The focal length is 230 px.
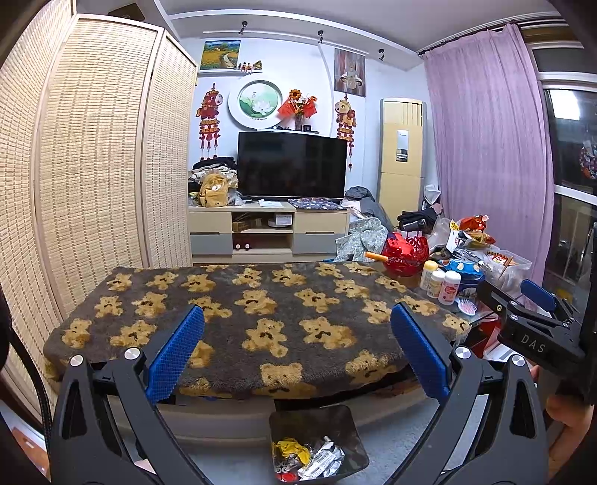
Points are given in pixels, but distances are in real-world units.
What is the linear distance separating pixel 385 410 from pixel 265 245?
1608 mm

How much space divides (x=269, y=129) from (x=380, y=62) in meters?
1.713

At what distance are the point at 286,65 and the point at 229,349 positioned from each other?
8.507 ft

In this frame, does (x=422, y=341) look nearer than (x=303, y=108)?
Yes

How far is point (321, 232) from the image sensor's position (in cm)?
196.0

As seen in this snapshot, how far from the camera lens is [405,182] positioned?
2062mm

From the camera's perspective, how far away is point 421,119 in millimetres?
1808

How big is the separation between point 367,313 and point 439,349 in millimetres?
549

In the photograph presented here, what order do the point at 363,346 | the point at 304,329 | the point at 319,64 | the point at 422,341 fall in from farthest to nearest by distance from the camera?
the point at 319,64 → the point at 304,329 → the point at 363,346 → the point at 422,341

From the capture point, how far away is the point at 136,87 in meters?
0.596

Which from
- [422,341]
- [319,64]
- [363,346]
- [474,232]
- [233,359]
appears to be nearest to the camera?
[422,341]

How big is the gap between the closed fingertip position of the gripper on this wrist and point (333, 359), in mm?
360

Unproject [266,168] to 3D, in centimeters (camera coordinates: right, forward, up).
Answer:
(-30.4, 207.4, 67.7)

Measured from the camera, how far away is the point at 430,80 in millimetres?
1818

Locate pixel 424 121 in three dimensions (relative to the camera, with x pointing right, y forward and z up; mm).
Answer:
(1249, 1821, 1189)

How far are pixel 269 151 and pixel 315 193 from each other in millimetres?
604

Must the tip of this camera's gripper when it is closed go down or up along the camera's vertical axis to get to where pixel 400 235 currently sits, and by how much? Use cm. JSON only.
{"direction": "up", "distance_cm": 5.3}

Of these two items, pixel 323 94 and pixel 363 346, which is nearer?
pixel 363 346

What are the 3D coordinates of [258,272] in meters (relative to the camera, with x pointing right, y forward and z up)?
(-0.147, 0.806, -0.114)

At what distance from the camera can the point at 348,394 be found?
495 mm

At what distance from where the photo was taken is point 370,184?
2498 millimetres

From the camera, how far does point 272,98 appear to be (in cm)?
203.8

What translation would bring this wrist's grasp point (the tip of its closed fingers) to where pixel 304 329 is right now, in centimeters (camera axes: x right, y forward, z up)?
(1.3, 38.6, -17.6)

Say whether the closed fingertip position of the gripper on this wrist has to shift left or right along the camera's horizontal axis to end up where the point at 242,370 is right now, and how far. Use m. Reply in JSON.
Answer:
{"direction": "left", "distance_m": 0.107}

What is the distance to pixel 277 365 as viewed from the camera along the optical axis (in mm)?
398

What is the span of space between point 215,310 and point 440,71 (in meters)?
2.903

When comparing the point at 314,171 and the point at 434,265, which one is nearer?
the point at 434,265
